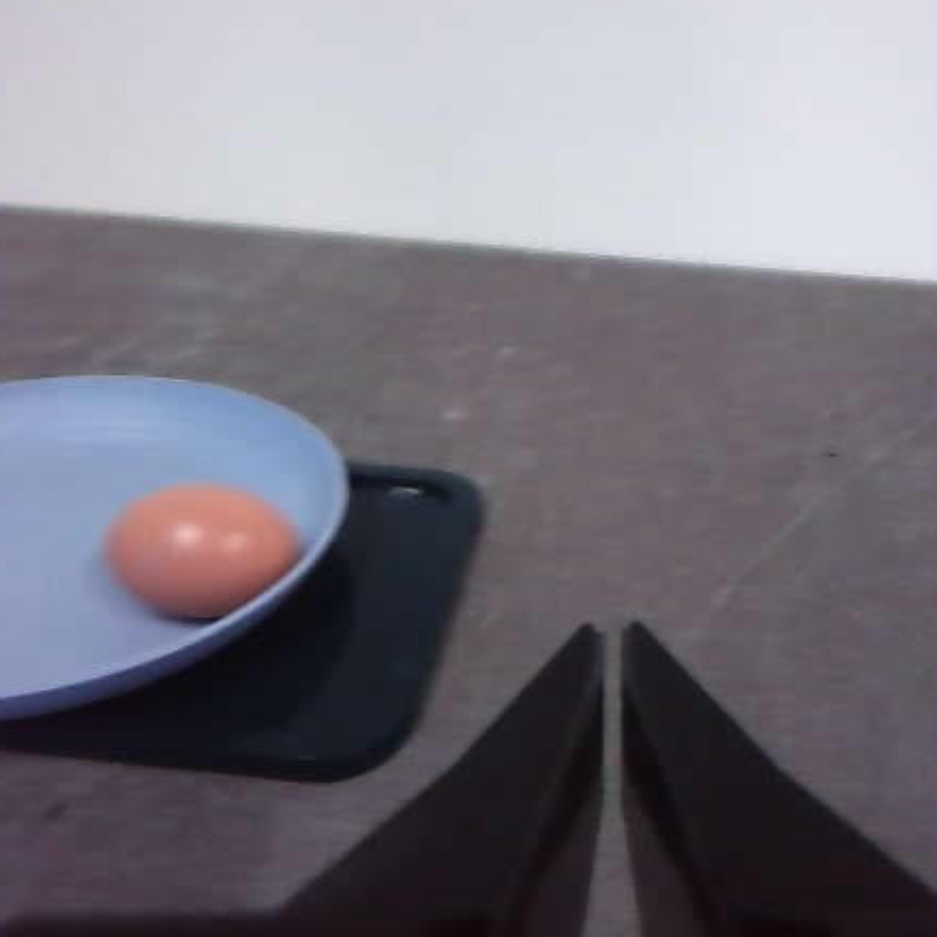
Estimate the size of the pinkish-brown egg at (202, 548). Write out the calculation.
True size ≈ 4.8 cm
Endpoints: (150, 496), (251, 598)
Size in the image = √((251 - 150)² + (598 - 496)²) = 144 px
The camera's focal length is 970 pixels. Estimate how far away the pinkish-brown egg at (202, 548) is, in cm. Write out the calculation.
Distance = focal length · true size / size in the image = 970 · 4.8 / 144 = 32.3 cm
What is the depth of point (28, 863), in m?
0.25
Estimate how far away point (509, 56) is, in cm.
66.7
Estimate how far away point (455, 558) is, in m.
0.37
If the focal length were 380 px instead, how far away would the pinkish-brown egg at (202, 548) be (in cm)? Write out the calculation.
Distance = focal length · true size / size in the image = 380 · 4.8 / 144 = 12.7 cm
